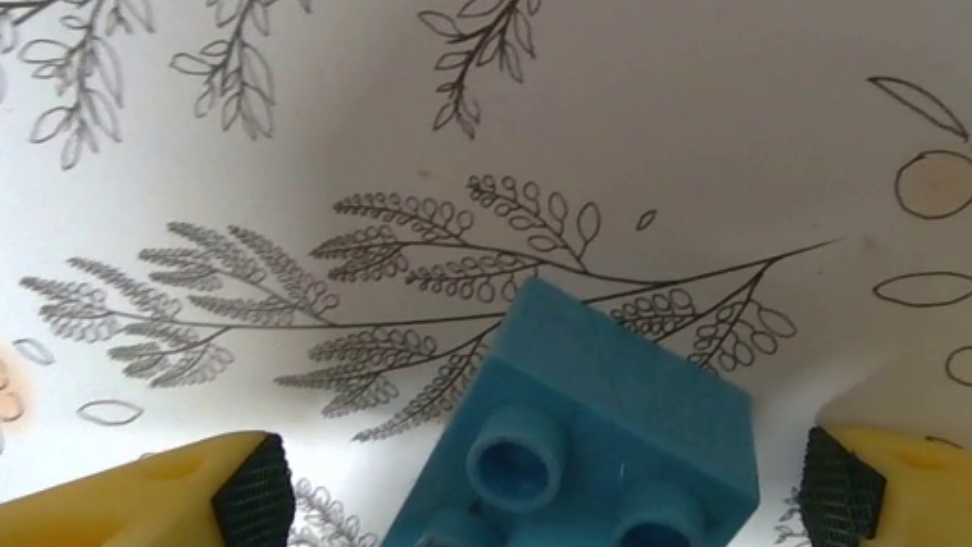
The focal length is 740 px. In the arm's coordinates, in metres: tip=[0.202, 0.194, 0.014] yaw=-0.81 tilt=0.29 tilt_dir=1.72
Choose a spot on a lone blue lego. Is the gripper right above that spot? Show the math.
Lone blue lego: pixel (580, 483)
Spot straight below the gripper: (547, 461)
Gap right in the picture ≈ 0.008 m
Gap up in the picture ≈ 0.008 m (as if seen from straight overhead; perspective puts the point's pixel below the landing spot)
Picture right, in the arm's axes = (cos(yaw), sin(yaw)) = (cos(-0.81), sin(-0.81)) = (0.689, -0.724)
Picture up, in the arm's axes = (-sin(yaw), cos(yaw)) = (0.724, 0.689)
Move = gap right × picture right + gap up × picture up = 0.008 × (0.689, -0.724) + 0.008 × (0.724, 0.689) = (0.011, 0.000) m
Target = tip + move = (0.202, 0.194) + (0.011, 0.000) = (0.213, 0.194) m
Distance to move = √(0.011² + 0.000²) = 0.011 m
Lined up (within 0.02 m)? 0.011 < 0.02, so yes
